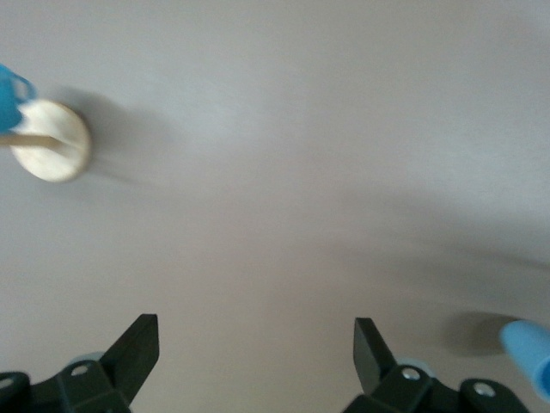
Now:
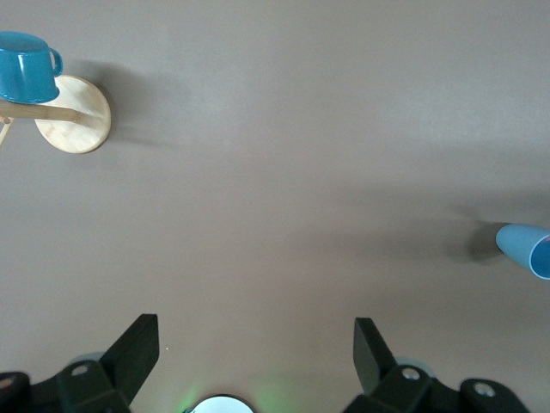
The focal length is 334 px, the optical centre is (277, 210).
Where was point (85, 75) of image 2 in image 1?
[67, 102]
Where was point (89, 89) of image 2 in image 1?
[69, 117]
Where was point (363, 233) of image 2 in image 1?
[347, 303]
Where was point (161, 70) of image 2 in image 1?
[145, 105]
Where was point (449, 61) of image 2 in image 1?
[463, 126]
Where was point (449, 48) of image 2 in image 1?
[464, 111]
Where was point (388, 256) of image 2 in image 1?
hidden
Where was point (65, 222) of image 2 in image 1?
[34, 249]
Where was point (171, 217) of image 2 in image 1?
[141, 258]
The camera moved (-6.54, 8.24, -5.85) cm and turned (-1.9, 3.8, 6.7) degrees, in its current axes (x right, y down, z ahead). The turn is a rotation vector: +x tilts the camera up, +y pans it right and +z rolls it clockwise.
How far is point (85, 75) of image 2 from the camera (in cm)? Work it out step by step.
In image 1: (67, 102)
Lens distortion: small
With the camera's turn undone = (67, 102) rotated by (1.9, -3.8, -6.7) degrees = (20, 112)
Shift in x = 20 − 85 = -65 px
Pixels from centre = 20 − 277 = -257 px
Depth = (focal length × move right − pixels from centre × move ahead) / shift = (334 × (-6.54) − (-257) × (-5.85)) / (-65) = (-2184.36 − 1503.45) / (-65) = -3687.81 / (-65) = 56.7 cm
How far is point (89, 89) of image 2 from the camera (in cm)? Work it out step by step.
In image 1: (69, 117)
Lens distortion: small
With the camera's turn undone = (69, 117) rotated by (1.9, -3.8, -6.7) degrees = (24, 128)
Shift in x = 24 − 89 = -65 px
Pixels from centre = 24 − 277 = -253 px
Depth = (focal length × move right − pixels from centre × move ahead) / shift = (334 × (-6.54) − (-253) × (-5.85)) / (-65) = (-2184.36 − 1480.05) / (-65) = -3664.41 / (-65) = 56.4 cm
